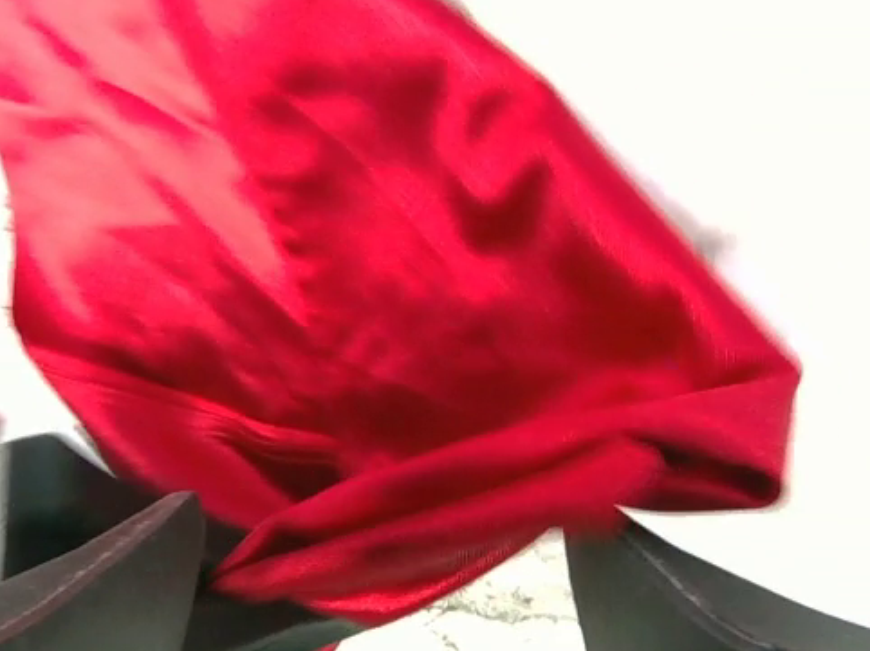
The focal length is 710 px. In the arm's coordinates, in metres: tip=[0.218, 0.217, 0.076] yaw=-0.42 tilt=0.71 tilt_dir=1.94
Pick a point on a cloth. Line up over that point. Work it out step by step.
Cloth: at (345, 291)
Where the gripper would land: (470, 438)
Gap right in the image ≈ -0.052 m
Gap up in the image ≈ 0.029 m
Image right, in the arm's axes = (cos(yaw), sin(yaw)) = (cos(-0.42), sin(-0.42)) = (0.913, -0.408)
Image up, in the arm's axes = (-sin(yaw), cos(yaw)) = (0.408, 0.913)
Move = gap right × image right + gap up × image up = -0.052 × (0.913, -0.408) + 0.029 × (0.408, 0.913) = (-0.036, 0.048) m
Target = tip + move = (0.218, 0.217) + (-0.036, 0.048) = (0.182, 0.265) m
Length of the move = √((-0.036)² + 0.048²) = 0.060 m
Lined up before the move (within 0.02 m)? 0.060 ≥ 0.02, so no
